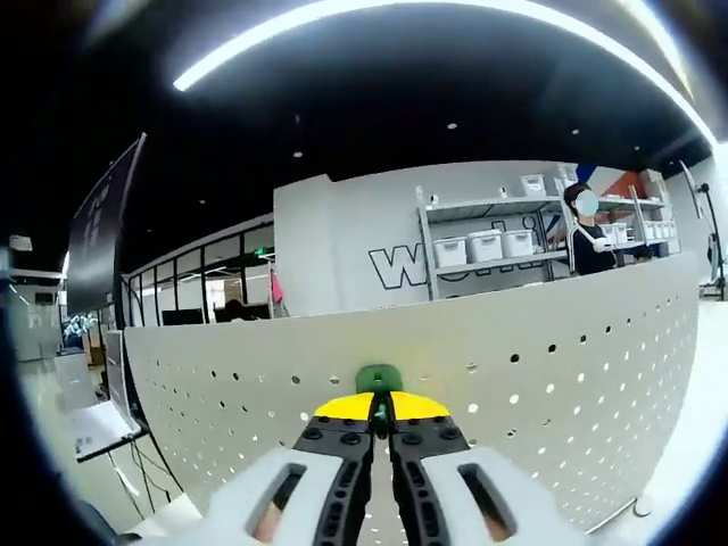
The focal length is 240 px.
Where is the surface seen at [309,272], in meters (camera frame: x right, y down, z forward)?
(-0.744, -0.086, 2.585)

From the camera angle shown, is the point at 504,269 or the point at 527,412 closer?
the point at 527,412

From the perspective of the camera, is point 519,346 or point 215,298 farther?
point 215,298

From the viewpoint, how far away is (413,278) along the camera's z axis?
2608 millimetres

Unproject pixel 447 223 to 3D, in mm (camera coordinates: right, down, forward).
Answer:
(765, -620, 2506)

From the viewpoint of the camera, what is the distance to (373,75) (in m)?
1.372

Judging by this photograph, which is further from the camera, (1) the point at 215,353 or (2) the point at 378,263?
(2) the point at 378,263

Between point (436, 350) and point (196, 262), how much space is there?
4.821 m

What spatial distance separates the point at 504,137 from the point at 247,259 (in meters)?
3.971

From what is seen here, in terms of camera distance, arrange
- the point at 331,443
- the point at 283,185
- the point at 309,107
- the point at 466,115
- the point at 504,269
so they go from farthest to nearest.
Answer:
1. the point at 283,185
2. the point at 504,269
3. the point at 466,115
4. the point at 309,107
5. the point at 331,443

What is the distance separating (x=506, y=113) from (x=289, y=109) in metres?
2.086

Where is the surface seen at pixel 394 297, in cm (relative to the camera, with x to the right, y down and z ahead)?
(18.2, 18.8, 262.8)

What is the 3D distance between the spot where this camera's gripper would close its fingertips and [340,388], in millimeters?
32

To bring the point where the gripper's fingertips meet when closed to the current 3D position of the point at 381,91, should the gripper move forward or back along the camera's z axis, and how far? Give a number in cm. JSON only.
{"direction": "forward", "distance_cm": 143.2}

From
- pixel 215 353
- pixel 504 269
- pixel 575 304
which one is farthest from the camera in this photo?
pixel 504 269

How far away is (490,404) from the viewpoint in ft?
0.363

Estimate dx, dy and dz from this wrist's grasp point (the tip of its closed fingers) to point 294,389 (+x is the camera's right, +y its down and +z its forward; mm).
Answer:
(-61, 10, 0)

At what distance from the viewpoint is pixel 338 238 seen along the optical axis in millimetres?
2742

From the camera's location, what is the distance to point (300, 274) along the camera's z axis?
2.595 meters

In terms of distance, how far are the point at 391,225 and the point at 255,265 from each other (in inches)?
87.38

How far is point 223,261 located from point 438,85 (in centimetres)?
392.1

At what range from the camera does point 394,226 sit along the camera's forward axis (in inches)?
104.85

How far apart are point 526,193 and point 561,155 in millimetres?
1479

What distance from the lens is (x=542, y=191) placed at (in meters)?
1.856

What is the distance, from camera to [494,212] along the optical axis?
7.406 ft

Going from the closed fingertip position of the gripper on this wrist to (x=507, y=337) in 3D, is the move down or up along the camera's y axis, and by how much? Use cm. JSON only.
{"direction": "up", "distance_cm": 2.5}

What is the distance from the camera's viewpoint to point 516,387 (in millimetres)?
108
